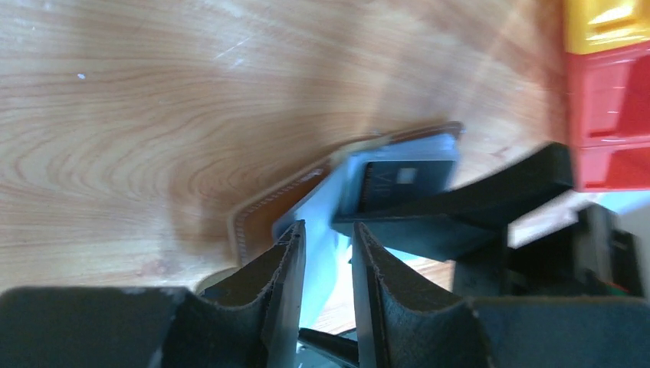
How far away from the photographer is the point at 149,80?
0.352 feet

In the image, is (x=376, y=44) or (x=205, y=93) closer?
(x=205, y=93)

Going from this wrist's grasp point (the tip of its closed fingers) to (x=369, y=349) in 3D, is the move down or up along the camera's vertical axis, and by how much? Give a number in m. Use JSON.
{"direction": "down", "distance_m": 0.024}

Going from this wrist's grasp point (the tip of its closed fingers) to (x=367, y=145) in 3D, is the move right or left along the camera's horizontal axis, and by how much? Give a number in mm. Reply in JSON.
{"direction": "right", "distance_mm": 21}

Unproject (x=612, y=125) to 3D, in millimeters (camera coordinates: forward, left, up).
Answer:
(252, -216, 48)

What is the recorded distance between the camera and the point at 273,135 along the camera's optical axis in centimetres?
14.5

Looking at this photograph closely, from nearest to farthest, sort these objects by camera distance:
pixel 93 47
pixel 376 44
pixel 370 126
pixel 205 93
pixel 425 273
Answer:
pixel 93 47 → pixel 205 93 → pixel 376 44 → pixel 370 126 → pixel 425 273

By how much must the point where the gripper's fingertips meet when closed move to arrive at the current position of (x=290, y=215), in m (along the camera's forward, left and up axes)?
(0.014, 0.019, 0.004)

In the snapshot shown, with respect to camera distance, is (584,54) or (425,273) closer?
(584,54)

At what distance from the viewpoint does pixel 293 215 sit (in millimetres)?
163

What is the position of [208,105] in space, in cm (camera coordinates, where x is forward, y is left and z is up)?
(12.2, 4.5, 3.0)

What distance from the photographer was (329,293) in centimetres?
20.8

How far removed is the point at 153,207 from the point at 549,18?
0.248 m

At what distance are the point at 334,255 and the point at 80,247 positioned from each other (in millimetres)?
130

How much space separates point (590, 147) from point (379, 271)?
28.4 cm

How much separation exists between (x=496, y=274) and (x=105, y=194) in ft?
0.559

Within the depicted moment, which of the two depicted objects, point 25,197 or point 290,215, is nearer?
point 25,197

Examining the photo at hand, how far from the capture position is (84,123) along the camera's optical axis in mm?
104

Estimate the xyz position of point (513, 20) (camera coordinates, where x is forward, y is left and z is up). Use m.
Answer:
(0.188, -0.104, 0.096)

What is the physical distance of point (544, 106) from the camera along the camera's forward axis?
0.891 feet

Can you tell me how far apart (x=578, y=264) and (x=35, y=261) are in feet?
0.670

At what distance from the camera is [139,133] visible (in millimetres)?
115

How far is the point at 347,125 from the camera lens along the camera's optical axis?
165mm

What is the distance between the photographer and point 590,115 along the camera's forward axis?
0.791 ft

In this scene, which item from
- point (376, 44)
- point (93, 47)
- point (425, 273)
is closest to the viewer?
point (93, 47)

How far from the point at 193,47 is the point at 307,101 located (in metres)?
0.051

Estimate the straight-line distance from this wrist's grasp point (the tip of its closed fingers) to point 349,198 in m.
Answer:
0.043
